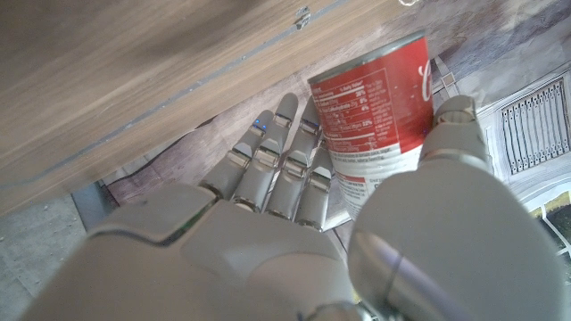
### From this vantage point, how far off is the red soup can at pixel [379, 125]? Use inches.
3.8 inches

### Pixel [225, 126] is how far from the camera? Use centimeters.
52.0 centimeters

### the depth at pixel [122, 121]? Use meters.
0.245 meters

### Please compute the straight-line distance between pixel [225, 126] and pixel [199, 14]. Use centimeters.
39.6 centimeters

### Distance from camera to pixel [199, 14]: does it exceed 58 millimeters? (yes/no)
Yes

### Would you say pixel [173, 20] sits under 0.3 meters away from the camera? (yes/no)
Yes

